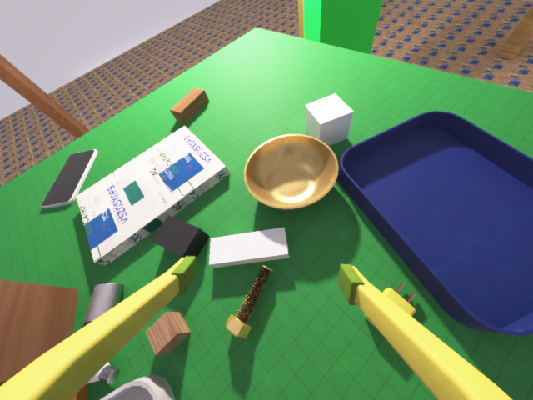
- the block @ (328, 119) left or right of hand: Right
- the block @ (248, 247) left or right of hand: Left
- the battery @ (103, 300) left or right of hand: Left
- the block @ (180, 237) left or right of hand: Left
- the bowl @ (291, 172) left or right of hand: Right
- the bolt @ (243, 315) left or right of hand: Left
